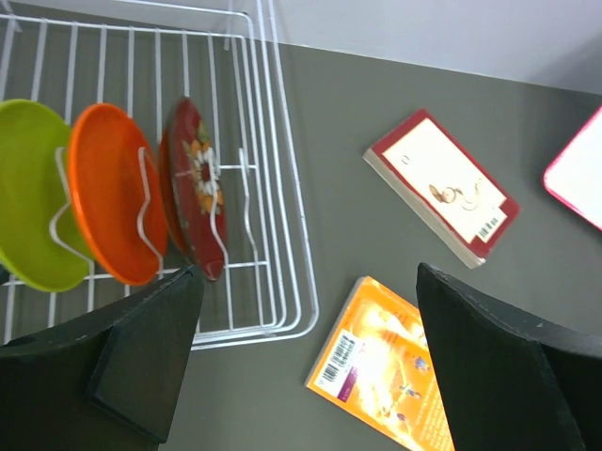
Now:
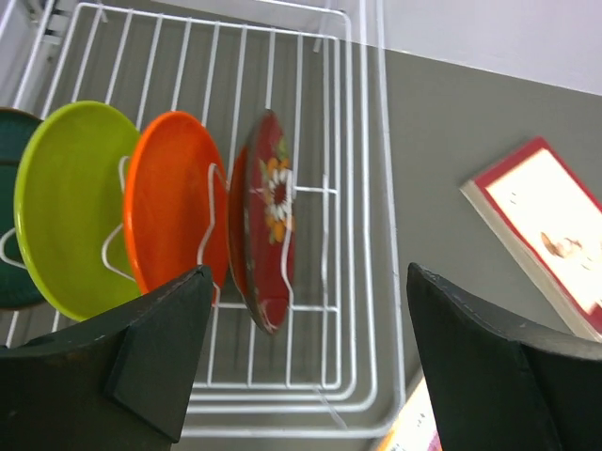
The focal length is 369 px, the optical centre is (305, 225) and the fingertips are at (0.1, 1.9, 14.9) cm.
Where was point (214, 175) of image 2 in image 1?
[144, 157]
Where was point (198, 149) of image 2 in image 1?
[126, 136]
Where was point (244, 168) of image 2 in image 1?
[167, 147]
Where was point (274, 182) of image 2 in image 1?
[199, 161]
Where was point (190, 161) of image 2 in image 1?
[120, 146]
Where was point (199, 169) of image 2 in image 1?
[130, 153]
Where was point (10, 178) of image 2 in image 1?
out of view
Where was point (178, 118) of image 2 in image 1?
[104, 110]
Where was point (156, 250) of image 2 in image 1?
[100, 225]
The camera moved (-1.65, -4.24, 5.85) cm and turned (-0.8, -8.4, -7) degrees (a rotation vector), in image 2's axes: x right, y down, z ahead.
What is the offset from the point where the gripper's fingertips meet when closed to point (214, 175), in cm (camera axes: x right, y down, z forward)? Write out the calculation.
Same point in image 1: (144, 157)
Lens distortion: small
With the camera's turn undone = (144, 157) rotated by (0.8, 8.4, 7) degrees = (214, 140)
Shift in y = 140 - 175 = -35 px
Pixels from centre = 140 - 225 = -85 px
Depth = (focal length * move down - pixels from centre * move ahead) / shift = (369 * (-4.24) - (-85) * 5.85) / (-35) = (-1564.56 - (-497.25)) / (-35) = -1067.31 / (-35) = 30.5 cm
Right of the camera = (x - centre x) * depth / focal length = (214 - 305) * 30.5 / 369 = -7.5 cm
Down from the camera = (y - centre y) * depth / focal length = (175 - 225) * 30.5 / 369 = -4.1 cm
Offset = (right, down, depth) - fingertips = (-7.5, -4.1, 30.5) - (0.1, 1.9, 14.9) = (-7.6, -6.0, 15.6) cm
Between the fingers? no
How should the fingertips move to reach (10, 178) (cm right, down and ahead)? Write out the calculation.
Same point in image 1: out of view, so can't triangulate
Depth by eye ~ 21.2 cm
Right of the camera ~ -17.2 cm
Down from the camera ~ -2.7 cm
Offset = (right, down, depth) - fingertips = (-17.2, -2.7, 21.2) - (0.1, 1.9, 14.9) = (-17.3, -4.6, 6.3) cm
Between the fingers? no
